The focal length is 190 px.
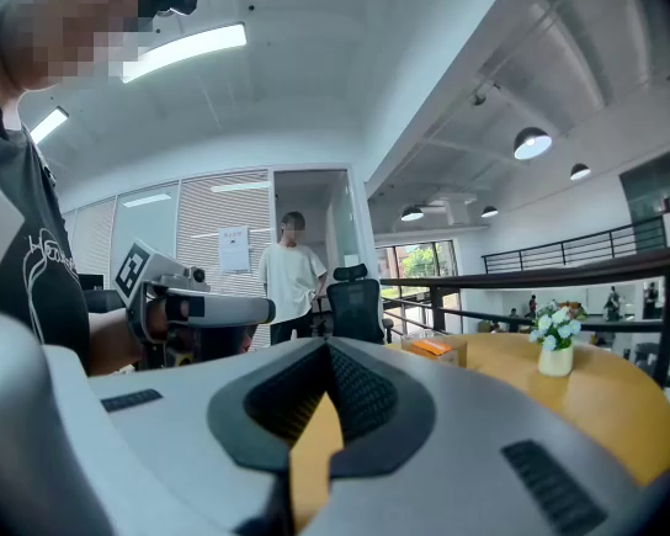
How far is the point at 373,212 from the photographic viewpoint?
3.75m

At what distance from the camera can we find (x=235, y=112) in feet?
4.67

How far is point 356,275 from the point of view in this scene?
1.60m

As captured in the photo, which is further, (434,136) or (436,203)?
(436,203)

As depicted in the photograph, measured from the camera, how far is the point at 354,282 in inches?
61.62

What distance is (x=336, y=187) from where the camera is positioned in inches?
79.36

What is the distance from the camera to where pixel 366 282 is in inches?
60.54

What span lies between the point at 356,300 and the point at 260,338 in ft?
2.90

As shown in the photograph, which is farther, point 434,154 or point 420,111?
point 434,154

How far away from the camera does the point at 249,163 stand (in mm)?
1469

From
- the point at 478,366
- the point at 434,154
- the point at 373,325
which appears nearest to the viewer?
the point at 478,366

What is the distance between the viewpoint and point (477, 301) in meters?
4.57

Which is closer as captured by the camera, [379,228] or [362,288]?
[362,288]

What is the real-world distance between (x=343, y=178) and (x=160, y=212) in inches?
73.26

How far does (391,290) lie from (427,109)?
158.50 inches

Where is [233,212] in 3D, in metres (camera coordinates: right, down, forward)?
(-0.903, -0.478, 1.464)

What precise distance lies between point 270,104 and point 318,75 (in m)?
0.61

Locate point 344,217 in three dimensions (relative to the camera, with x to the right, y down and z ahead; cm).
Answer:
(10.3, -55.0, 196.9)

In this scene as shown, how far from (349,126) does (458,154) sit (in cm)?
250.4

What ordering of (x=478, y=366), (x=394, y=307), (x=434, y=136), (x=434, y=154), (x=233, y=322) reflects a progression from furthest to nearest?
1. (x=394, y=307)
2. (x=434, y=154)
3. (x=434, y=136)
4. (x=478, y=366)
5. (x=233, y=322)

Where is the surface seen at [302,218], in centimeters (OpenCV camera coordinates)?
(-23.7, -35.6, 129.8)

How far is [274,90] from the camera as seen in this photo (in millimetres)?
1425

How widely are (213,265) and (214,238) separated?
239mm
